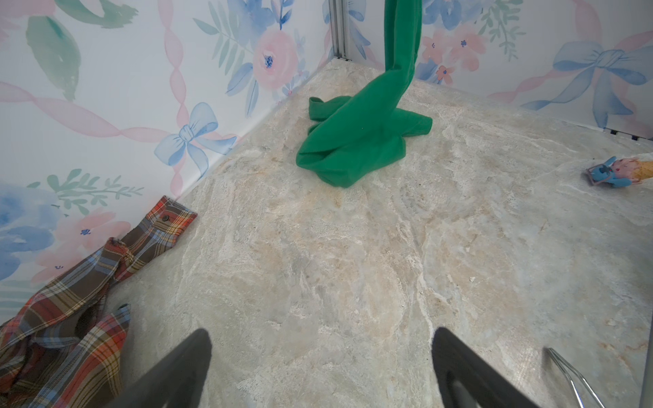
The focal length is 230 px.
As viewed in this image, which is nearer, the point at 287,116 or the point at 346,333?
the point at 346,333

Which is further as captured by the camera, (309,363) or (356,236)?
(356,236)

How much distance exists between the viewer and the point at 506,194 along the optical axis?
0.388 meters

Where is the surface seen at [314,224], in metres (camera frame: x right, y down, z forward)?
(-0.016, 0.031, 0.412)

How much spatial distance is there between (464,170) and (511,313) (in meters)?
0.229

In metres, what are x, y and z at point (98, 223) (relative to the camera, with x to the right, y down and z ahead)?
(-0.405, 0.029, 0.413)

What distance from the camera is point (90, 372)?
270 millimetres

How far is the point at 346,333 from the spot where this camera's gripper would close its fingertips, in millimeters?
257

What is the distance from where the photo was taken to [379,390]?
0.935ft

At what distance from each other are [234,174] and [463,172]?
46.0 cm

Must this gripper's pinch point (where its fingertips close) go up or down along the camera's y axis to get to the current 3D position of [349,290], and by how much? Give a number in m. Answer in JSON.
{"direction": "down", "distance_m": 0.069}

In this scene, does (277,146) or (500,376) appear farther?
(277,146)

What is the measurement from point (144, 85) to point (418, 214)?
50.8 centimetres

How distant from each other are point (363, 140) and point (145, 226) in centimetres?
46.0

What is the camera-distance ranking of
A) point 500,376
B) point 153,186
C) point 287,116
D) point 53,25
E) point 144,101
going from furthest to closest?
1. point 287,116
2. point 153,186
3. point 144,101
4. point 53,25
5. point 500,376

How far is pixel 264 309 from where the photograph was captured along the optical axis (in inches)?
13.87

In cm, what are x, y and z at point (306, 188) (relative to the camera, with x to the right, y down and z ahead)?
(-3.3, -3.3, 45.4)

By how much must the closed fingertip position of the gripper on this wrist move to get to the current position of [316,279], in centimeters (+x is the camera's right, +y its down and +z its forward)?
(-0.9, 5.8, 26.9)

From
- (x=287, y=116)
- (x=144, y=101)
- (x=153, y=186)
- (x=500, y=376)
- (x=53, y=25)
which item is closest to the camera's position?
(x=500, y=376)

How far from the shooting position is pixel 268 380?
306mm

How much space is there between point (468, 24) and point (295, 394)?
719mm

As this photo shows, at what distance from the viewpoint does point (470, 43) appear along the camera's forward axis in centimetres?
51.4

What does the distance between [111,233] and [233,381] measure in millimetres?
353

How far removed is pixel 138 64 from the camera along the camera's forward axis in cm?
36.8

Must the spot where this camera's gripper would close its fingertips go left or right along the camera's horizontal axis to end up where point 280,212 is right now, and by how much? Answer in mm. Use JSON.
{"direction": "left", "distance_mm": 80}

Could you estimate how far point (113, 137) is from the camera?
0.381 metres

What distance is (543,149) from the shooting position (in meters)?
0.421
